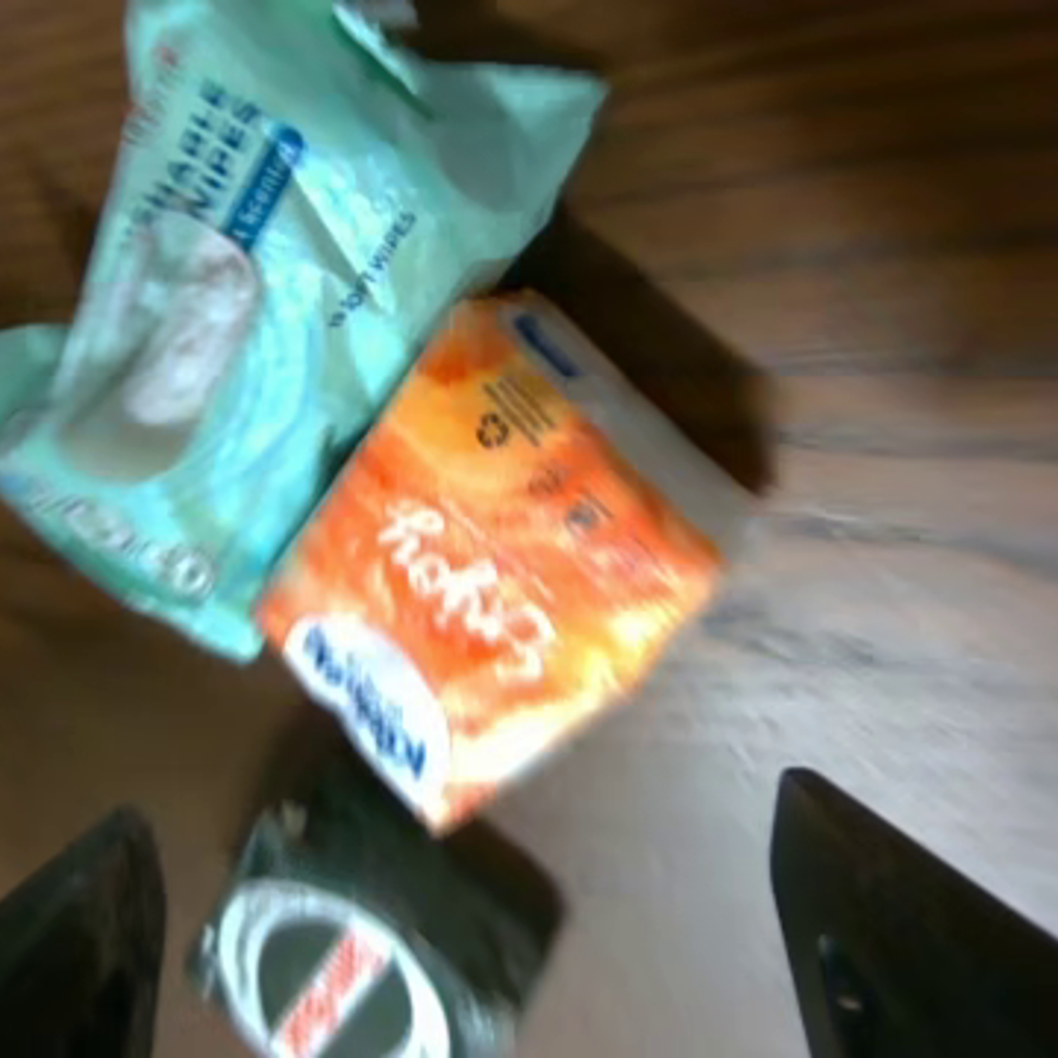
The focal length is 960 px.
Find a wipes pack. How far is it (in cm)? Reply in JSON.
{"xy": [245, 324], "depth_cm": 14.1}
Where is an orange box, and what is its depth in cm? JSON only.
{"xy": [495, 559], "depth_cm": 13.4}
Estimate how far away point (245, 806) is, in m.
0.225
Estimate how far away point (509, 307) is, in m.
0.136
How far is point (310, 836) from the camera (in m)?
0.185
